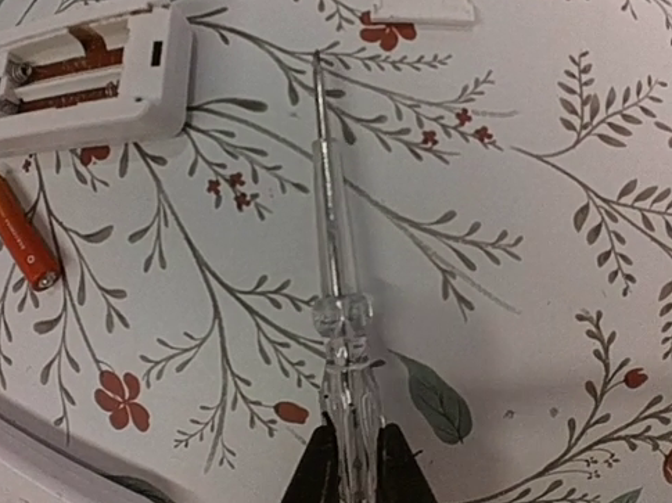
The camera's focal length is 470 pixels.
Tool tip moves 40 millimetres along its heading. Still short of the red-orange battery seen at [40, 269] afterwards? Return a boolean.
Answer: False
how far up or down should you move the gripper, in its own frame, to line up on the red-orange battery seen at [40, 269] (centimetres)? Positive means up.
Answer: 2.4
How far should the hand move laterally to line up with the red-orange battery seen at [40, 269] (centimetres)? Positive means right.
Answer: -8.6
